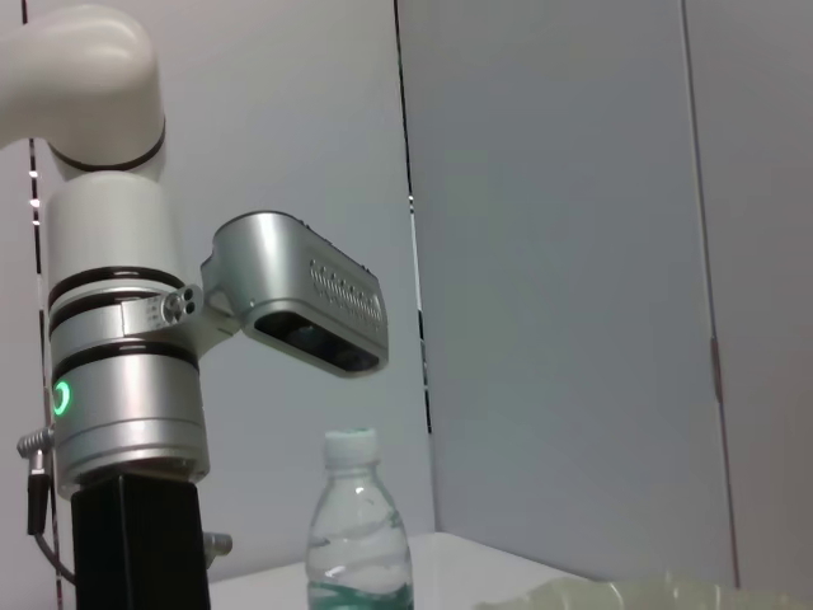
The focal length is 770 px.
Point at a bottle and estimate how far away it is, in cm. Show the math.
Pixel: (360, 535)
Edges: (311, 522), (400, 519)
Apparent size = √((400 − 311)² + (522 − 519)²) = 89 px
Physical size ≈ 5.1 cm
Distance from the camera = focal length × physical size ÷ apparent size = 770 × 5.1 ÷ 89 = 44.1 cm
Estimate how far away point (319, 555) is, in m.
0.430
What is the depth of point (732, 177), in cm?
56.1
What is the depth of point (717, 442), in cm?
58.4
